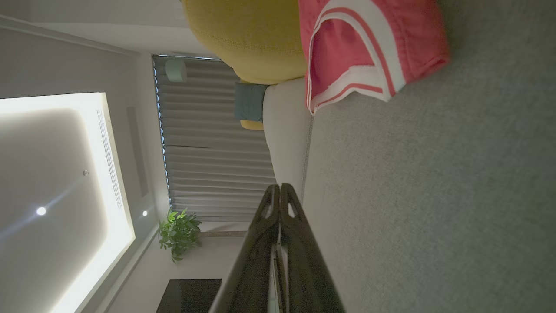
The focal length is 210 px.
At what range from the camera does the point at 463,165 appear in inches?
4.60

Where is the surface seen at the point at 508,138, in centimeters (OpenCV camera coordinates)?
(10.9, -1.7, 9.6)

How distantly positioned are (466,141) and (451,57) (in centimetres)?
5.1

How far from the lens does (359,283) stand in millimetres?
214

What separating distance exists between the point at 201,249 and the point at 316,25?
3878 millimetres

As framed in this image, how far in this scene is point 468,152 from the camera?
0.375 ft

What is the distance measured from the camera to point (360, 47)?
0.490ft

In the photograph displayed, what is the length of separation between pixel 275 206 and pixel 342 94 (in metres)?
0.181

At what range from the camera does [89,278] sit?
102.24 inches

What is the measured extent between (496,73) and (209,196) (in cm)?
443.7

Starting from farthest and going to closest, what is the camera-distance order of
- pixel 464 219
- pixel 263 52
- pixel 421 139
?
pixel 263 52, pixel 421 139, pixel 464 219

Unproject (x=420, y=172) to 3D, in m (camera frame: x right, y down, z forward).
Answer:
(0.097, -0.001, 0.144)

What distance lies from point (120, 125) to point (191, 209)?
1955 millimetres

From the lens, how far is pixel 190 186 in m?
4.144

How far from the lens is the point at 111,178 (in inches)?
117.37

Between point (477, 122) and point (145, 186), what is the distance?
4.561 m

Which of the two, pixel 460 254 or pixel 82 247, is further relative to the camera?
pixel 82 247

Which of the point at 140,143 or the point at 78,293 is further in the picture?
the point at 140,143

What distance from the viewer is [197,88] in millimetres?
3536

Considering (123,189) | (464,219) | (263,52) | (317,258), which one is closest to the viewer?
(317,258)

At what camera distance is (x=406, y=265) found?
0.511ft

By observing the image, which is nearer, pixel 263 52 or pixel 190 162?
pixel 263 52

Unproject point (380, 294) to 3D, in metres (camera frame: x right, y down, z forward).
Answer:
(0.089, 0.104, 0.183)
